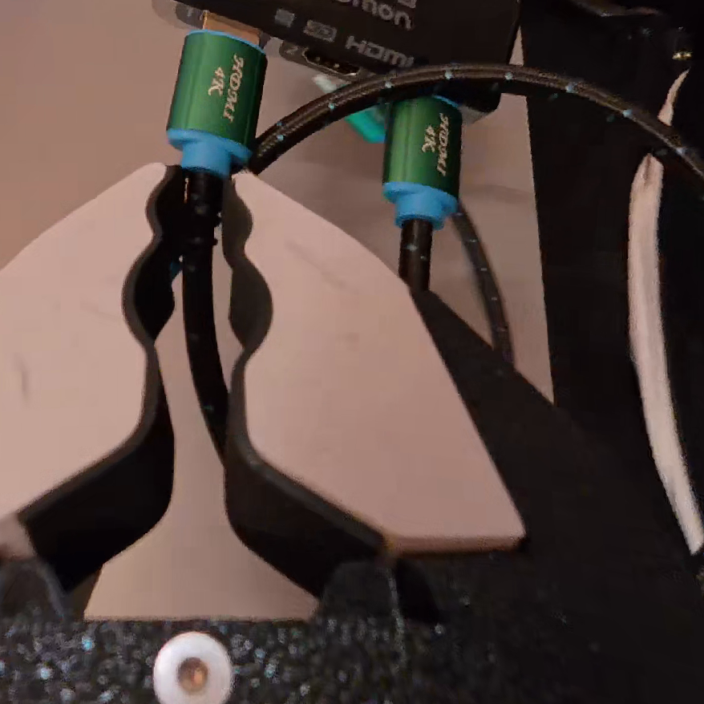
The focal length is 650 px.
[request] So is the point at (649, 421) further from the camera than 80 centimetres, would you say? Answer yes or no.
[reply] No.
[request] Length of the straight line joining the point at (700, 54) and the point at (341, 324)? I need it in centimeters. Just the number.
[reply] 40.6
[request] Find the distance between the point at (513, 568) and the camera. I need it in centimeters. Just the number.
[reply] 7.0
